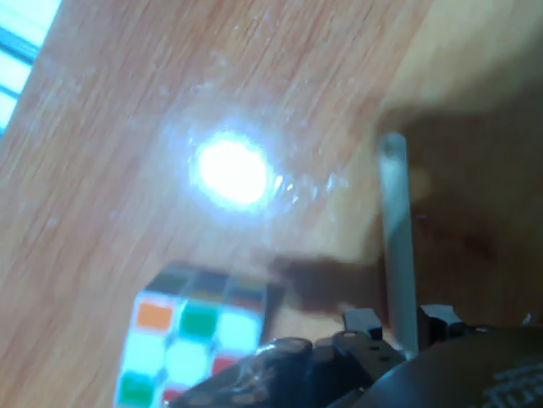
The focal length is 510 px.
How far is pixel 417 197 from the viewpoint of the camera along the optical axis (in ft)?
0.86

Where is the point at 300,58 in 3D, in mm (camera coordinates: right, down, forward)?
(15, -73, 258)

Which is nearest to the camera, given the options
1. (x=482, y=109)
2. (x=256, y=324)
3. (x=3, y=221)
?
(x=256, y=324)

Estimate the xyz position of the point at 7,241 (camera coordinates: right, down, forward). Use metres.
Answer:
(-0.138, 0.020, 0.280)

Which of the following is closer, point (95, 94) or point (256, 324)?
point (256, 324)

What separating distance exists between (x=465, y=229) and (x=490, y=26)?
0.10 m

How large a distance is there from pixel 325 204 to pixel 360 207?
0.02 meters

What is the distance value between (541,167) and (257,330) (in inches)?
6.56

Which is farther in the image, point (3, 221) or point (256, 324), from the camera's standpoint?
point (3, 221)

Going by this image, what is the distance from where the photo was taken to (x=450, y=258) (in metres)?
0.27

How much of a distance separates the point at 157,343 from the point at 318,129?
128 millimetres

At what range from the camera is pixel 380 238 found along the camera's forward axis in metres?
0.27

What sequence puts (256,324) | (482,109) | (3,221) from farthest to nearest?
1. (3,221)
2. (482,109)
3. (256,324)

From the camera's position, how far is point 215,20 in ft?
0.85

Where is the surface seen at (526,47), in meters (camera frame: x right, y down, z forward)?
(0.128, -0.079, 0.250)

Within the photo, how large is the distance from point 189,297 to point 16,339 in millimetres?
121

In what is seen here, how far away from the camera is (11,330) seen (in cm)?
28.6

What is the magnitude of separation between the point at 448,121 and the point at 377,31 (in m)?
0.06

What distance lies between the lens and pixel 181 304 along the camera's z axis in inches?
8.69

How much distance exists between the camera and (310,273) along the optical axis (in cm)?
27.2

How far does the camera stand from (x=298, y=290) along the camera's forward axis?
27.3 centimetres

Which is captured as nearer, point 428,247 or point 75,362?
point 428,247

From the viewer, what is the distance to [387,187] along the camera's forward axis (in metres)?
0.26
